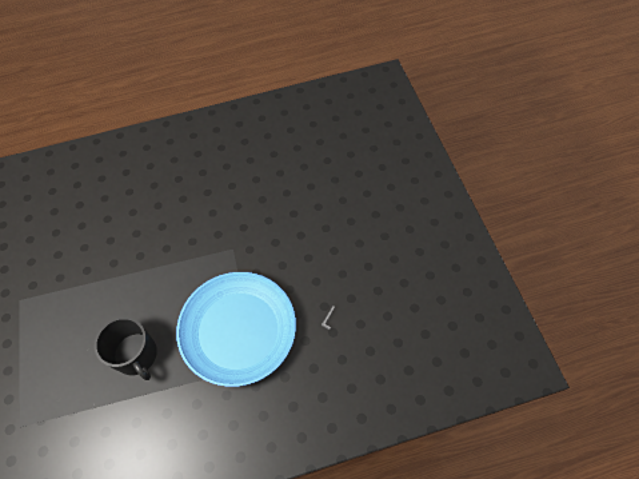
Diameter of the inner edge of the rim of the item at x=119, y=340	3.1 in
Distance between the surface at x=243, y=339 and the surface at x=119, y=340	8.9 in
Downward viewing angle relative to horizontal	62 degrees
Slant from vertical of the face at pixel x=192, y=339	60 degrees
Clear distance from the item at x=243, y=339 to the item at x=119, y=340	1.7 in
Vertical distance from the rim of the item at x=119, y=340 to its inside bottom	2.9 in
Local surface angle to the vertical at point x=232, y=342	90 degrees
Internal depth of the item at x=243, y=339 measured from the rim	0.9 in
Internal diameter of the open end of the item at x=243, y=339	8.2 in
